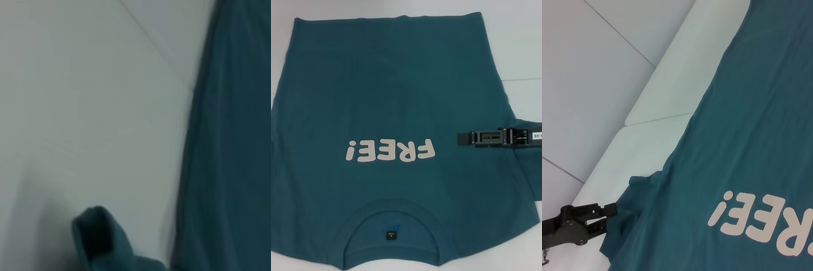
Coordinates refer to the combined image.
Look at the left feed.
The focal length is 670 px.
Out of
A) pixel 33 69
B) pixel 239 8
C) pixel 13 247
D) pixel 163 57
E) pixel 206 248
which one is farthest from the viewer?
pixel 239 8

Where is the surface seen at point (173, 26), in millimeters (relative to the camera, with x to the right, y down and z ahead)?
(21, -60, 382)

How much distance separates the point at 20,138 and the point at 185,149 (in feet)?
0.40

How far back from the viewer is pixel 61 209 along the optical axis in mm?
234

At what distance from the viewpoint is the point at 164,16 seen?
37.8 cm

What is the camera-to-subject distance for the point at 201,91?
1.232 ft

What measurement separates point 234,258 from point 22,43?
142 mm

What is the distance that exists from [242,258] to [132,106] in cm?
9.2

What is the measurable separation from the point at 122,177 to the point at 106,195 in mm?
18

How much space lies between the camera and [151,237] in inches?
10.79

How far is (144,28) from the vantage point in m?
0.35

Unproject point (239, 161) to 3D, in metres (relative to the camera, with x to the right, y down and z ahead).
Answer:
(0.057, 0.015, 0.374)

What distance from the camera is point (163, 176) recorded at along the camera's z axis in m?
0.30

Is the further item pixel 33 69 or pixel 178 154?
pixel 178 154

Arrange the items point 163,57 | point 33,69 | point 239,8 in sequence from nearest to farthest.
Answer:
1. point 33,69
2. point 163,57
3. point 239,8

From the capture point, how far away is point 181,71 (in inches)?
14.44

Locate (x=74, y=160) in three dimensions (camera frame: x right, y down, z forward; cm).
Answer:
(-2.3, 0.9, 25.2)

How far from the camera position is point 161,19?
1.226ft

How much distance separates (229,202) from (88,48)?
110 millimetres

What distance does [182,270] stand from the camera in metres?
0.28

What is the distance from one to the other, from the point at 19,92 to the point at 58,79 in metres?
0.03

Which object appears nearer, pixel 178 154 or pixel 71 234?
pixel 71 234

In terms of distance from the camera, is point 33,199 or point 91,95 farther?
point 91,95
